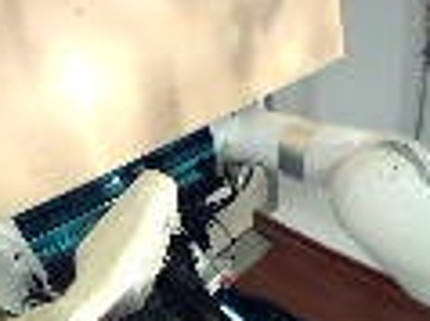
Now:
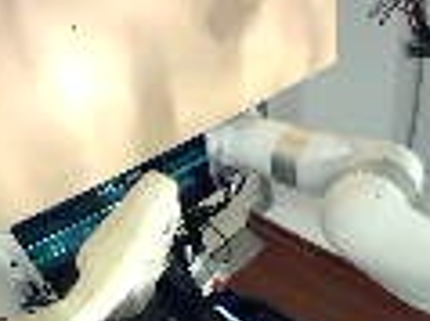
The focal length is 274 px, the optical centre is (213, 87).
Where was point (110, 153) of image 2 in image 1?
[114, 147]
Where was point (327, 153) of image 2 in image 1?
[334, 145]
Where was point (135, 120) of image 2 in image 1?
[139, 116]
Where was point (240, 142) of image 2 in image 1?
[246, 134]
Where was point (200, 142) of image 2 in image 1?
[205, 135]
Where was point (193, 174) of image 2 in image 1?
[199, 169]
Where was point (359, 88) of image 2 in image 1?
[365, 85]
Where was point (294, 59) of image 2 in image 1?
[300, 53]
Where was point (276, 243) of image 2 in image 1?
[281, 243]
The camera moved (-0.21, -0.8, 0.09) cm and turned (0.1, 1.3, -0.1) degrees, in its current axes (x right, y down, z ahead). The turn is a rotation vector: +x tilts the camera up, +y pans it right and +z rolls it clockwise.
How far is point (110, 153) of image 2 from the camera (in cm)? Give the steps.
Match in image 1: (114, 147)
Lens distortion: too large to triangulate
Depth ≈ 30.5 cm
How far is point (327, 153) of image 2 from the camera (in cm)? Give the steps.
Match in image 1: (334, 145)
Lens distortion: too large to triangulate
Depth ≈ 33.8 cm
